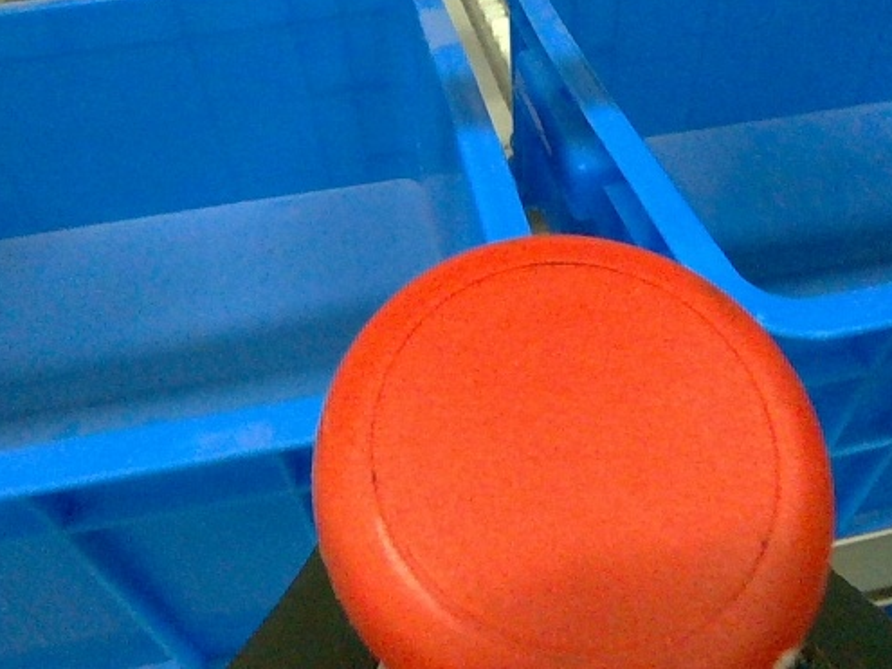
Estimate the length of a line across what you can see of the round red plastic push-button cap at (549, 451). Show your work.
Actual span: about 4.9 cm
Edges: (316, 451), (826, 451)
Span in the image = 826 - 316 = 510 px
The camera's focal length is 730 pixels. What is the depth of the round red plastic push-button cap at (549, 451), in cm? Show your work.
Depth = focal length * actual span / span in the image = 730 * 4.9 / 510 = 7.0 cm
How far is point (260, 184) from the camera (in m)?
0.49
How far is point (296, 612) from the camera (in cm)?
7.4
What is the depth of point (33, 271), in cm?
47.0
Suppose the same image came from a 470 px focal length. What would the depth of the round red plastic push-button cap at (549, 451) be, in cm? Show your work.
Depth = focal length * actual span / span in the image = 470 * 4.9 / 510 = 4.5 cm
